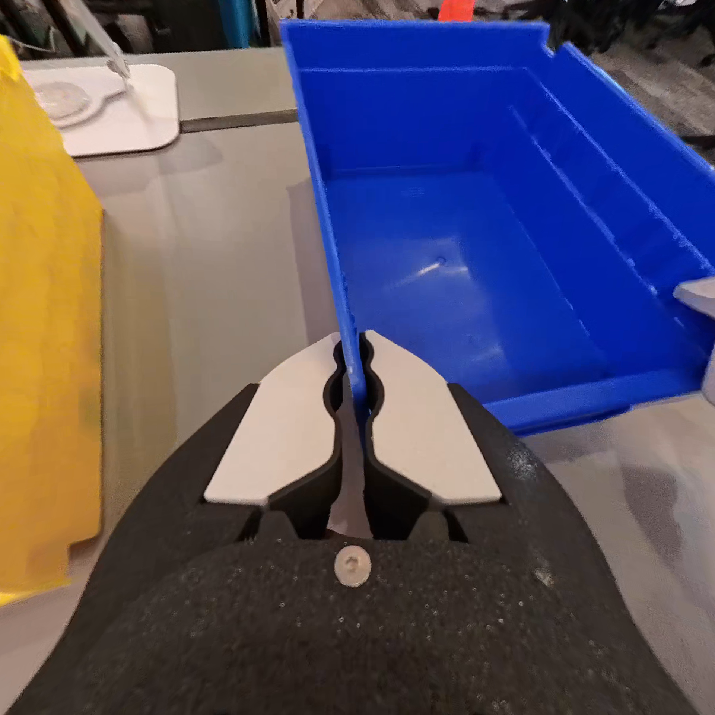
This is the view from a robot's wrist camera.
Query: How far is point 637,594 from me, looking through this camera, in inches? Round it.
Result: 6 inches
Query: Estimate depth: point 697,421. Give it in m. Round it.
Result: 0.21 meters
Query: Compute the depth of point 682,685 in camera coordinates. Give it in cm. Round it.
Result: 15 centimeters
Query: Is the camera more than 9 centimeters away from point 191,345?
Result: yep
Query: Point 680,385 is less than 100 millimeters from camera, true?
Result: nope
